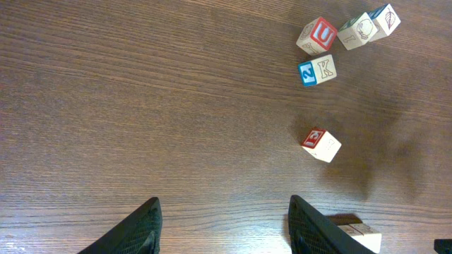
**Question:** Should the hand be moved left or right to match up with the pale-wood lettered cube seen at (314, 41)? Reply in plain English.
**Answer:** The pale-wood lettered cube seen at (314, 41) lies to the gripper's right.

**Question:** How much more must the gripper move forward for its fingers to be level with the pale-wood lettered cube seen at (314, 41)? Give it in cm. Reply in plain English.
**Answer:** The along-axis distance from the fingertips to the pale-wood lettered cube seen at (314, 41) works out to 22.4cm.

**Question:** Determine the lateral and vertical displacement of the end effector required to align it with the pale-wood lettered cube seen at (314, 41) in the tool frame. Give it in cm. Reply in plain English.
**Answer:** To center the pale-wood lettered cube seen at (314, 41) on the tool axis, the gripper moves 10.7cm right and 4.4cm up.

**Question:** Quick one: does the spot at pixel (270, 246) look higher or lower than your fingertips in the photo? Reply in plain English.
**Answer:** In the photo, the spot at pixel (270, 246) appears lower than the fingertips.

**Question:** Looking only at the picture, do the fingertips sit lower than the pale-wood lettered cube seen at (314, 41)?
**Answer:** Yes.

